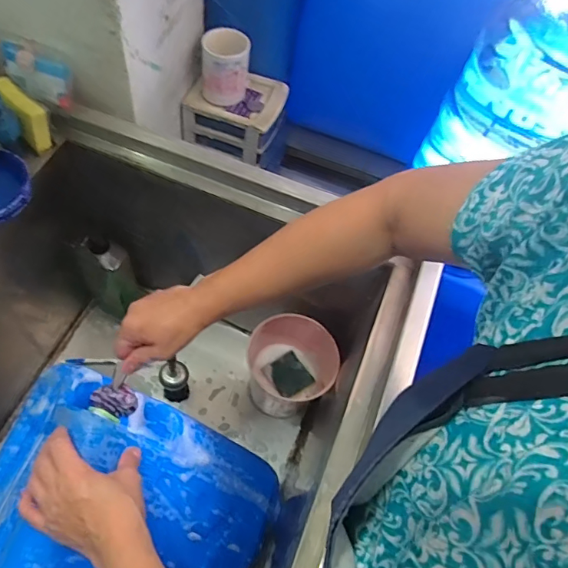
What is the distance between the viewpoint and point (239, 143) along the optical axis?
87.0cm

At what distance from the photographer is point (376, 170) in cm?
111.2

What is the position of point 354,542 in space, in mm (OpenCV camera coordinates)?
(42, 163, 296)

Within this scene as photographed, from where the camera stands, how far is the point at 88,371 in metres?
0.522

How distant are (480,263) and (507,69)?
0.557 meters

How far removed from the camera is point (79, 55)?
61.8cm

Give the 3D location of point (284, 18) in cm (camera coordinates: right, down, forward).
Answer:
(-0.6, -48.1, 86.3)

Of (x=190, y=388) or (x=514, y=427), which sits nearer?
(x=514, y=427)

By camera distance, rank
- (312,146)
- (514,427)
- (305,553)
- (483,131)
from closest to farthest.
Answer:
(514,427)
(305,553)
(483,131)
(312,146)

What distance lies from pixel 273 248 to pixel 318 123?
0.704 meters

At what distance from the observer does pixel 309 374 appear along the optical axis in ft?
2.789

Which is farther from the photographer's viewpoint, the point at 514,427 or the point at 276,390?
the point at 276,390

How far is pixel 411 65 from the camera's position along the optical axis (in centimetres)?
93.9

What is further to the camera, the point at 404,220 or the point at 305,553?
the point at 305,553

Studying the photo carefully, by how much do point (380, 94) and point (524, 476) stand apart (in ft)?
2.982

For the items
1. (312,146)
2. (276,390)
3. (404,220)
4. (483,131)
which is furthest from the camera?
(312,146)

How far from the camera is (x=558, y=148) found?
0.298m

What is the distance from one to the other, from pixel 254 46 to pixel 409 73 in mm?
304

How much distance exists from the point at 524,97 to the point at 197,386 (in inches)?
29.69

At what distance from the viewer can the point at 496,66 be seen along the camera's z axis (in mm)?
751

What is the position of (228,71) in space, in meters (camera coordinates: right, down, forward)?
(-0.099, -0.358, 0.789)

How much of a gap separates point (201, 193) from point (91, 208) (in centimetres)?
24.6

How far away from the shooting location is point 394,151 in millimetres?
1071
